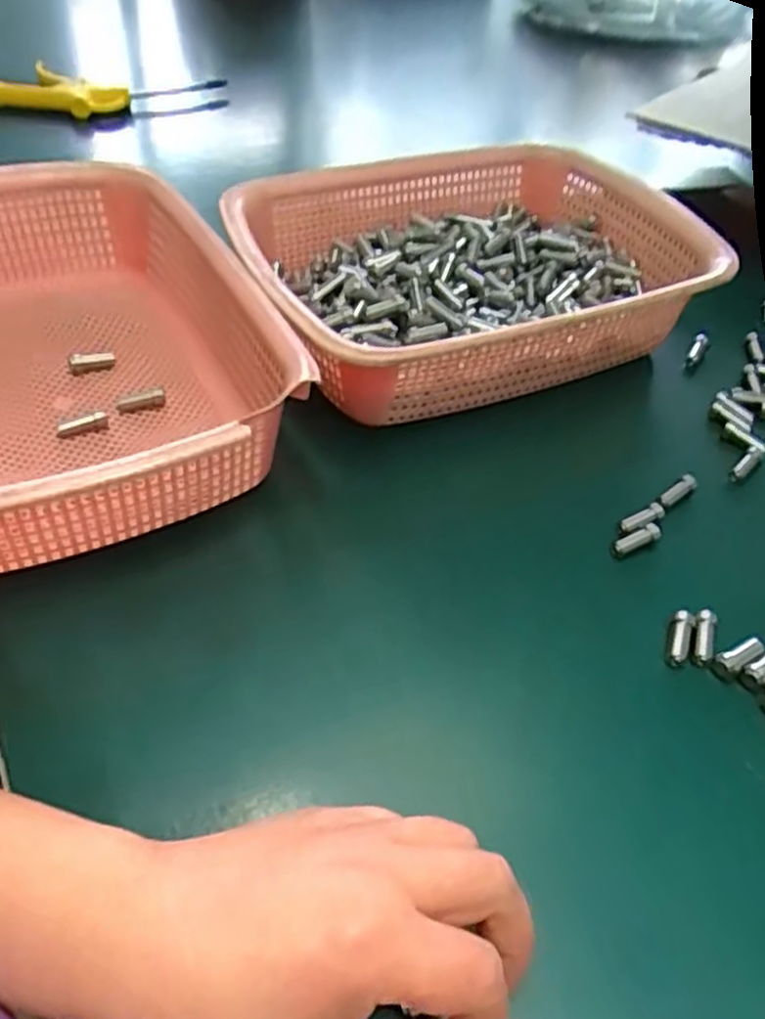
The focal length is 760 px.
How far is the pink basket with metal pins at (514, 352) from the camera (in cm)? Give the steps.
Endpoints: (279, 311), (710, 226)
Physical size ≈ 29.1 cm
Size in the image = √((710 − 279)² + (311 − 226)²) = 439 px
Depth = focal length × physical size ÷ size in the image = 760 × 29.1 ÷ 439 = 50.4 cm
